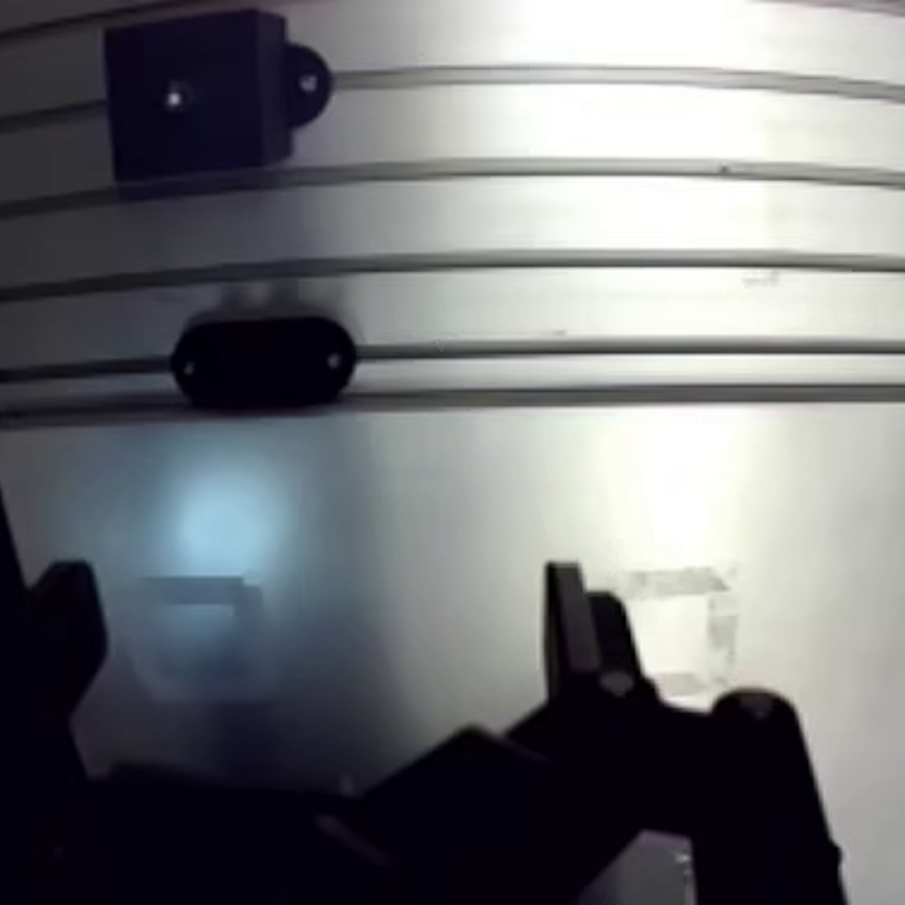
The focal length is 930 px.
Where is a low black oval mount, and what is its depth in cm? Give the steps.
Pixel: (275, 362)
Opposite edges: (261, 320), (266, 407)
Span in pixels = √((266 − 261)² + (407 − 320)²) = 87 px
True span ≈ 4.8 cm
Depth = focal length × true span / span in pixels = 930 × 4.8 / 87 = 51.3 cm
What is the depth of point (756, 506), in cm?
53.5
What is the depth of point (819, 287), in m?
0.49
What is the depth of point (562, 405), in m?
0.51
